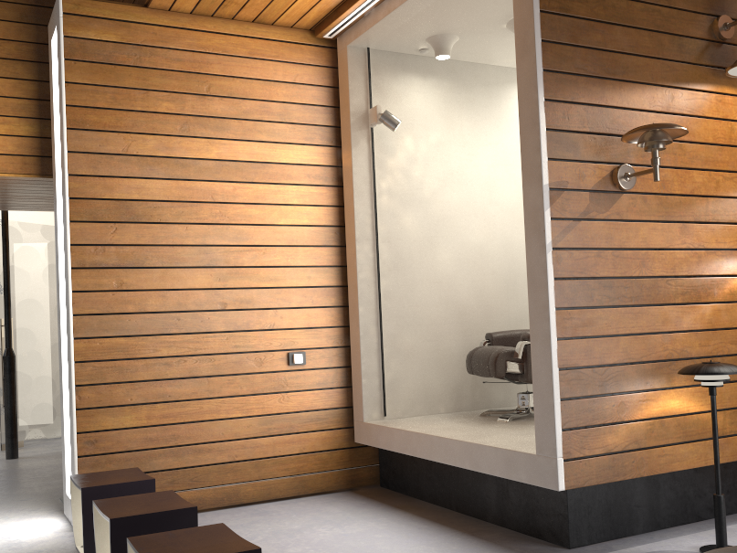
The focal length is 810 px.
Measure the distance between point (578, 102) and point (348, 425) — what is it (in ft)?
8.61

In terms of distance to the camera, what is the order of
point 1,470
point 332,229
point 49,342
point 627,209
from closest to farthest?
1. point 627,209
2. point 332,229
3. point 1,470
4. point 49,342

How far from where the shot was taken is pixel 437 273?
5.53 metres

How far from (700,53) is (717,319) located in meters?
1.35

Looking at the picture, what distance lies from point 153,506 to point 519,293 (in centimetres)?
333

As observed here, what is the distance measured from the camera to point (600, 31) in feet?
12.6

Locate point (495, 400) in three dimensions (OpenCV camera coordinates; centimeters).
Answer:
(89, 87, 567)

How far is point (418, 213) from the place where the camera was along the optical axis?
5493 mm

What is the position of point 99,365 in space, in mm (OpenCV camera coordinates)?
(-1551, 510, 4635)

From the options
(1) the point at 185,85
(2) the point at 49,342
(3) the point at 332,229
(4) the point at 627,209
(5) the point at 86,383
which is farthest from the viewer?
(2) the point at 49,342

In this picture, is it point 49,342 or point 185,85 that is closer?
point 185,85

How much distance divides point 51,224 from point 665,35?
714 cm

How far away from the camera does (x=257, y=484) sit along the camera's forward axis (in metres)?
5.02

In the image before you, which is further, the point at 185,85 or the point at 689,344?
the point at 185,85

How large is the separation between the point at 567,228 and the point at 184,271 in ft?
7.80

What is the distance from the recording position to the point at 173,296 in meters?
4.86

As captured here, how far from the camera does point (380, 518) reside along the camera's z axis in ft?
14.8

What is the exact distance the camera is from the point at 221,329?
4.99m

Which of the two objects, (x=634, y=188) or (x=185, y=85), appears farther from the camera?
(x=185, y=85)

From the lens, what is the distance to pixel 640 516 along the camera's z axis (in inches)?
156

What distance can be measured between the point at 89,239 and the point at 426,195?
7.25 ft

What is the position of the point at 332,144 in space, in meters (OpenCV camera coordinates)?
(-0.24, -0.88, 5.44)

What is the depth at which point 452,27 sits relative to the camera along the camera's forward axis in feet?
16.7
